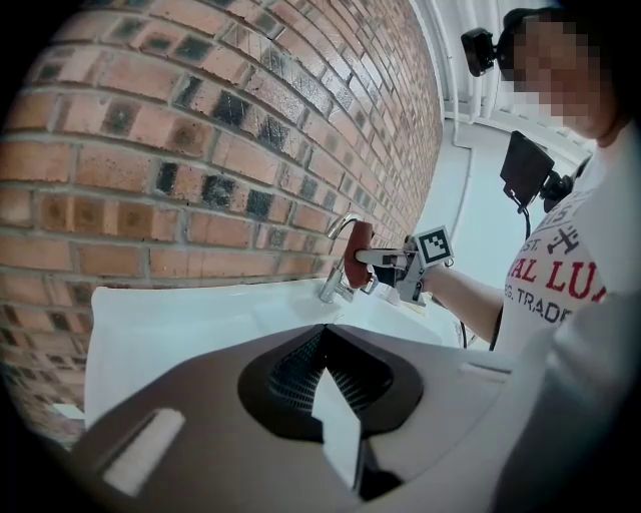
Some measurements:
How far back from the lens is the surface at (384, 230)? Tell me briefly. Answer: About 75.2 cm from the camera.
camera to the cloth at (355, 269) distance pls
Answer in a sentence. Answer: That's 33.1 cm.
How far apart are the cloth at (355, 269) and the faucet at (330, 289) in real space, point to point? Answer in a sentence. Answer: It comes to 12.3 cm.
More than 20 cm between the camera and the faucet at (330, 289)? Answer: Yep
